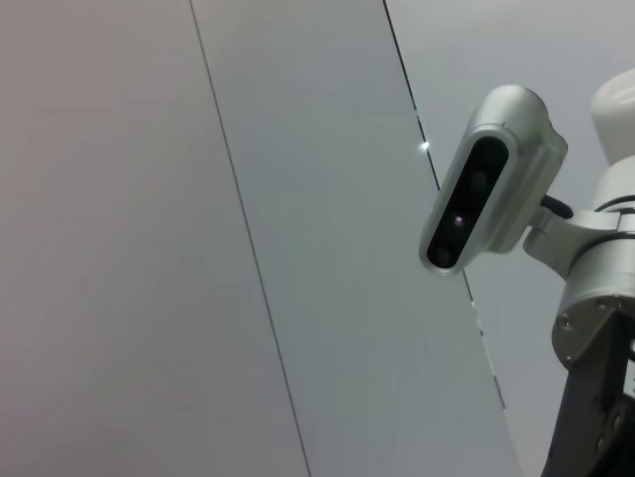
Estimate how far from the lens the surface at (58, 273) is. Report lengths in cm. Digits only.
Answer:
49.9
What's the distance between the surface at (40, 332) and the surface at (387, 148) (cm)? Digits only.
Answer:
56.7
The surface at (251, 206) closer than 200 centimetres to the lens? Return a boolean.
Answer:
True
